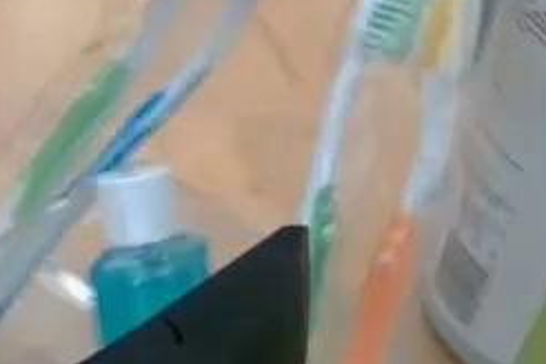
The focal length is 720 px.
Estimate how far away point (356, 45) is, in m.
0.183
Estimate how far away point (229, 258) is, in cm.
30.1
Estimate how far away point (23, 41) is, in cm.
39.6
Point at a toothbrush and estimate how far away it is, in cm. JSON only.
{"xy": [12, 271], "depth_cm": 21.9}
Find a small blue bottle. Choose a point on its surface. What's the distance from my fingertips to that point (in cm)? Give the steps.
Where the fingertips would meet: at (438, 253), depth: about 10.9 cm
Small blue bottle: at (154, 263), depth: about 20.5 cm
Ahead = object depth - fingertip depth = 20.5 - 10.9 = 9.6 cm
Right of the fingertips: about -7.2 cm
Down from the fingertips: about 1.9 cm
Distance = sqrt(ahead^2 + right^2 + down^2) = sqrt(9.6^2 + (-7.2)^2 + 1.9^2) = 12.1 cm
